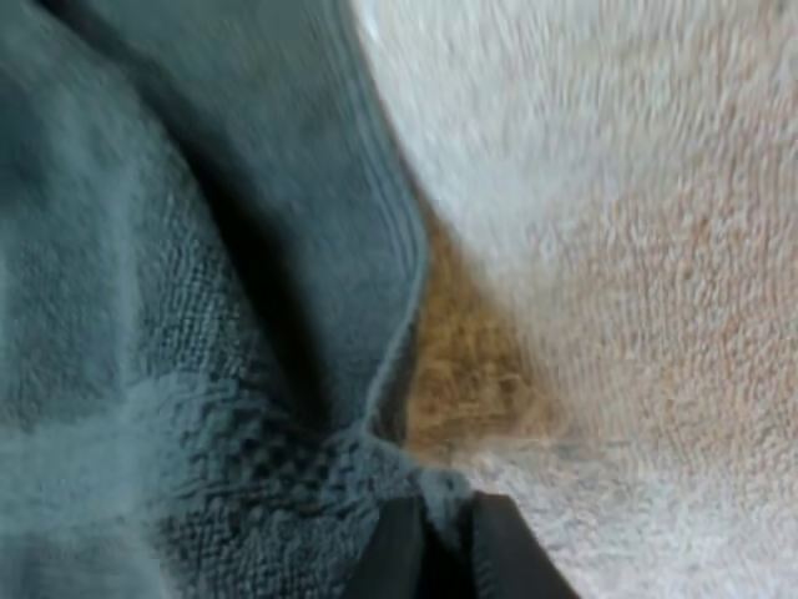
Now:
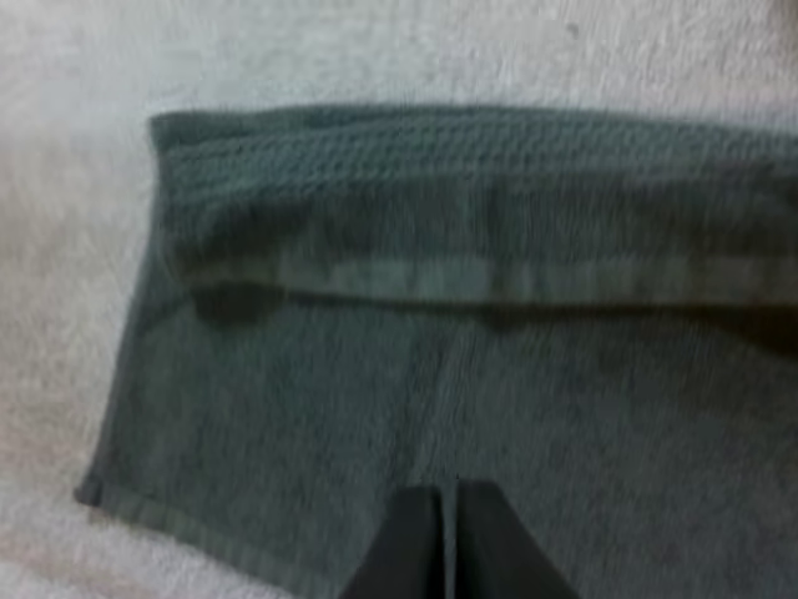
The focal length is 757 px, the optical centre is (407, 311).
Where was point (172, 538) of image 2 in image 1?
out of view
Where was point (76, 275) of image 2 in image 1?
out of view
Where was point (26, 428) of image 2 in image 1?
out of view
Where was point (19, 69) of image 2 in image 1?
out of view
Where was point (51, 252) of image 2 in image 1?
out of view
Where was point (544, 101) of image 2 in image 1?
out of view
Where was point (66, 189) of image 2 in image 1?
out of view
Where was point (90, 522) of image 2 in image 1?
out of view
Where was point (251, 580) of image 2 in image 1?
out of view
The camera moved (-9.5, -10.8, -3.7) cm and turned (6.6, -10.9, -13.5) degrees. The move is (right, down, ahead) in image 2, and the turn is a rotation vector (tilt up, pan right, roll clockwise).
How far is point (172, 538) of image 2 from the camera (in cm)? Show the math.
Match in image 1: out of view, so can't triangulate
Depth by eye ≈ 34.0 cm
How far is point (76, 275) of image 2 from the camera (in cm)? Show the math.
Match in image 1: out of view, so can't triangulate
Depth by eye ≈ 36.7 cm
